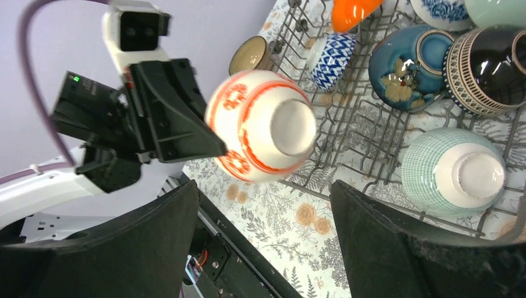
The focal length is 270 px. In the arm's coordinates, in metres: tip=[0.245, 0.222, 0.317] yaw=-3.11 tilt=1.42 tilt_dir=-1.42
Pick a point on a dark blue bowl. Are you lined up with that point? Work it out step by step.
Dark blue bowl: pixel (406, 61)
Where the gripper would land, going straight down: (416, 251)
Gap right in the image ~ 0.072 m (measured parallel to the ground, though from here the point appears left of the landing spot)
Gap up in the image ~ 0.212 m
Image right, in the arm's axes = (cos(yaw), sin(yaw)) = (cos(-3.11), sin(-3.11)) = (-1.000, -0.032)
Image up, in the arm's axes = (-sin(yaw), cos(yaw)) = (0.032, -1.000)
Move = gap right * image right + gap up * image up = 0.072 * (-1.000, -0.032) + 0.212 * (0.032, -1.000) = (-0.065, -0.214) m
Target = tip + move = (0.245, 0.222) + (-0.065, -0.214) = (0.180, 0.008) m
Distance to move = sqrt((-0.065)**2 + (-0.214)**2) = 0.224 m
Lined up (within 0.02 m)? 0.224 >= 0.02, so no
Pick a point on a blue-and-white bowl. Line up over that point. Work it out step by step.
Blue-and-white bowl: pixel (333, 46)
Where the gripper would land, going straight down: (416, 251)
Gap right in the image ~ -0.024 m
Gap up in the image ~ 0.327 m
Image right, in the arm's axes = (cos(yaw), sin(yaw)) = (cos(-3.11), sin(-3.11)) = (-1.000, -0.032)
Image up, in the arm's axes = (-sin(yaw), cos(yaw)) = (0.032, -1.000)
Move = gap right * image right + gap up * image up = -0.024 * (-1.000, -0.032) + 0.327 * (0.032, -1.000) = (0.034, -0.326) m
Target = tip + move = (0.245, 0.222) + (0.034, -0.326) = (0.279, -0.104) m
Distance to move = sqrt(0.034**2 + (-0.326)**2) = 0.328 m
Lined up already (within 0.02 m)? 0.328 >= 0.02, so no
